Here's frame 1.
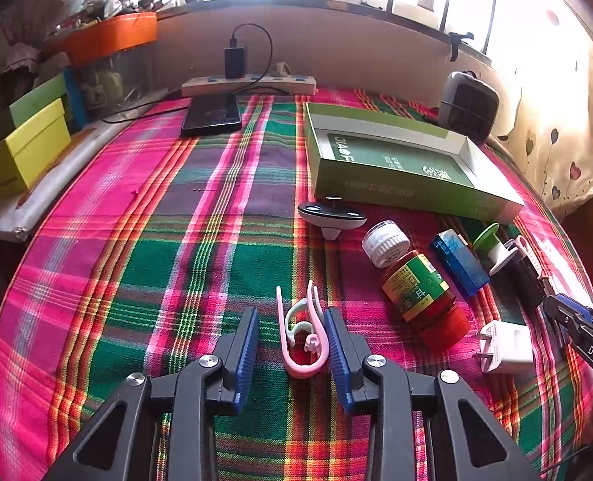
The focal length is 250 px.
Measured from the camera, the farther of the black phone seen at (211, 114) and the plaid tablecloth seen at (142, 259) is the black phone.
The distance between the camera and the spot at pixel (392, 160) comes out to 252 mm.
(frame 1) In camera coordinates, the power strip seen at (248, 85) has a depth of 378 mm.
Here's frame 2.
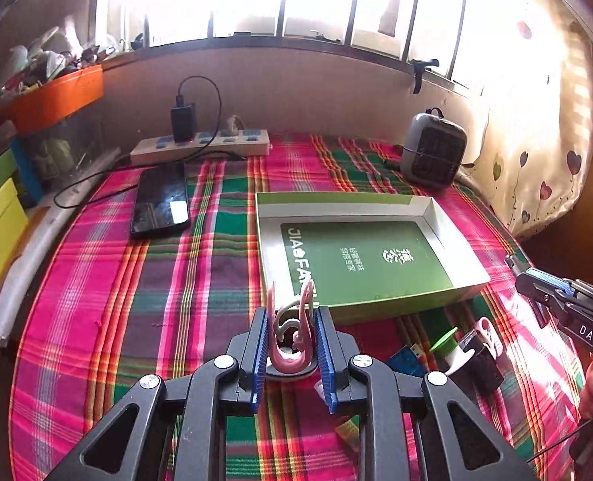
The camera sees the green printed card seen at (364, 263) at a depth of 252 mm.
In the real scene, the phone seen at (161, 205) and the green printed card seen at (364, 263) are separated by 251 mm, point to point.
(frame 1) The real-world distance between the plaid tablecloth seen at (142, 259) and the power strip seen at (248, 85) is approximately 376 mm.
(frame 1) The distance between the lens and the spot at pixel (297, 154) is 242 mm.
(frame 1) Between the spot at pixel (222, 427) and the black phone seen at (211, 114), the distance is 335 mm.
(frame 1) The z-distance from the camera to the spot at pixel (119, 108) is 355 mm.
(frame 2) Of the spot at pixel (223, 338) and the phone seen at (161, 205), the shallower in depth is the spot at pixel (223, 338).
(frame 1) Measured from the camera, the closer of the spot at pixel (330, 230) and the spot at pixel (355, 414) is the spot at pixel (355, 414).
